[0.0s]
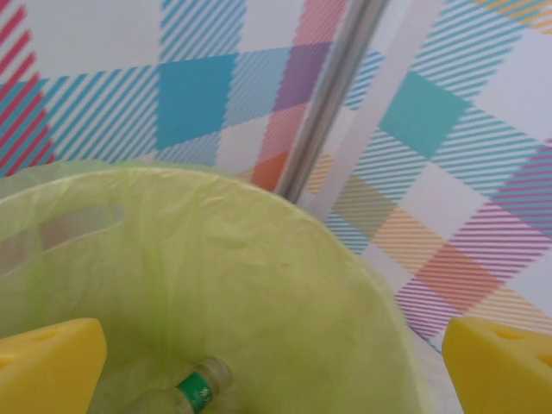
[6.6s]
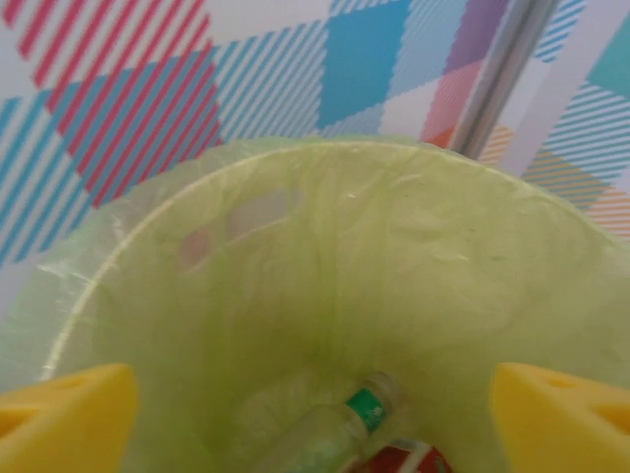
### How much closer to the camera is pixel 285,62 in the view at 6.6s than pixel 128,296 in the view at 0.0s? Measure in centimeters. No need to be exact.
6 centimeters

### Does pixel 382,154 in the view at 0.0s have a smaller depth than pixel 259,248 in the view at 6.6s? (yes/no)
no

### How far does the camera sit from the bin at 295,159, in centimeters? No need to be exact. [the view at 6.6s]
~22 centimeters

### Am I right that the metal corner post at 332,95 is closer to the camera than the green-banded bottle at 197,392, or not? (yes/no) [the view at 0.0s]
no

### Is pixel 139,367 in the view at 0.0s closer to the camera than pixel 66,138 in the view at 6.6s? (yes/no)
no

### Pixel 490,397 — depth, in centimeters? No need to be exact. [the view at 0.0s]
~8 centimeters

